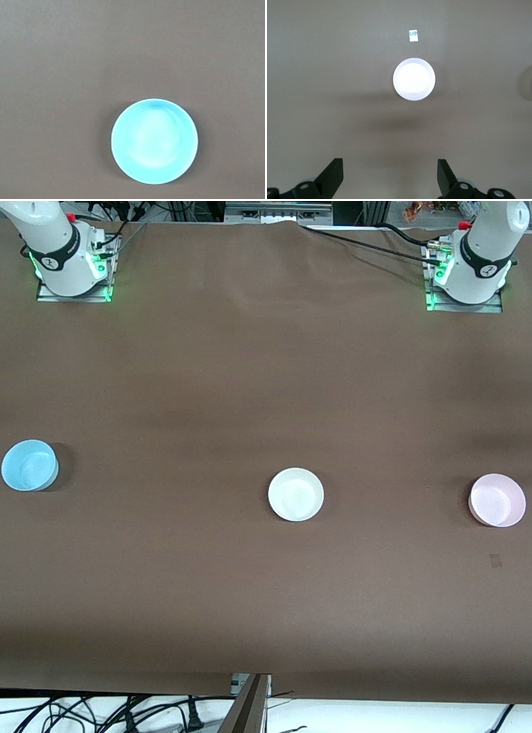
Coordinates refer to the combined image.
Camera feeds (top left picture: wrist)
The width of the blue bowl at (155, 141) is 5 inches.
The blue bowl at (155, 141) lies at roughly 21 inches from the camera.
